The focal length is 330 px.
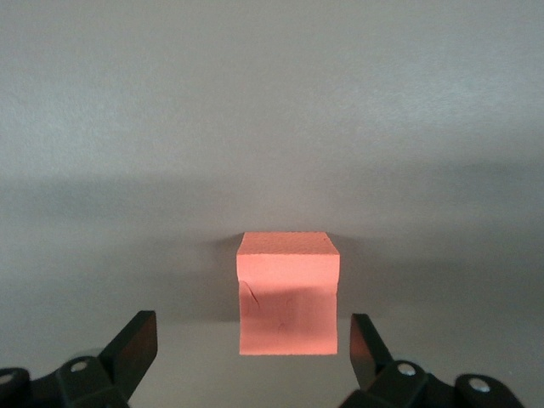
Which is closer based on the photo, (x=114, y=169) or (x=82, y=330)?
(x=114, y=169)

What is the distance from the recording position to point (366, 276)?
0.25 metres

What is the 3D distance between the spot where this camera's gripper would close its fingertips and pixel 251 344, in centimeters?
3.2

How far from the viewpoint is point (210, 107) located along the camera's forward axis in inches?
8.92

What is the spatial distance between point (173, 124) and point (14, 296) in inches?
7.12

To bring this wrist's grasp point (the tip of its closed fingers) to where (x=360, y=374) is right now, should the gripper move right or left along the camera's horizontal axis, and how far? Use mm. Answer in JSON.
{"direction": "right", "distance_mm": 45}

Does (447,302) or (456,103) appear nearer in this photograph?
(456,103)

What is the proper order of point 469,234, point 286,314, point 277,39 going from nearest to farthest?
point 286,314, point 277,39, point 469,234

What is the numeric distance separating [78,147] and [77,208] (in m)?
0.04

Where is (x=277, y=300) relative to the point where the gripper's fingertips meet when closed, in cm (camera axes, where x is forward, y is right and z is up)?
(2.5, 1.2, 0.9)

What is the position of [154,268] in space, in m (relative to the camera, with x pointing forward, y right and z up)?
(0.245, -0.090, -0.045)

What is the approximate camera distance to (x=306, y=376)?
260 millimetres

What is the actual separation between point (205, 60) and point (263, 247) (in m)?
0.13

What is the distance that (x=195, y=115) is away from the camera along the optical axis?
0.23 metres

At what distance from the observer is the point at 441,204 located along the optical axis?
0.24 m

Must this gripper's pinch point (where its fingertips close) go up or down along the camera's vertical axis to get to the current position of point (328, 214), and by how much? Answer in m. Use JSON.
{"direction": "up", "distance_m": 0.057}

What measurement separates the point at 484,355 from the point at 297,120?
0.763ft

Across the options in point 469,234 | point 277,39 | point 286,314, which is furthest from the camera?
point 469,234

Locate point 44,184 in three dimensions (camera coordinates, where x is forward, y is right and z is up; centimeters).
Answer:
(23.5, -16.6, 1.7)

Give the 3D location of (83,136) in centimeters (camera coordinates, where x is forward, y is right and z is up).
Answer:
(23.0, -13.4, 5.0)

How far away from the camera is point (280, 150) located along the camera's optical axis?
231 millimetres

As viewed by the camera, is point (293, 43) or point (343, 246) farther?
point (343, 246)

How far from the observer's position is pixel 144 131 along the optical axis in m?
0.23

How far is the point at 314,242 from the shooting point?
0.21m

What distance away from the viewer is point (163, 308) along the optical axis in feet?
0.82

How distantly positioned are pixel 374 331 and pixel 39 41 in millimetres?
270

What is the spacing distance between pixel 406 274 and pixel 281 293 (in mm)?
111
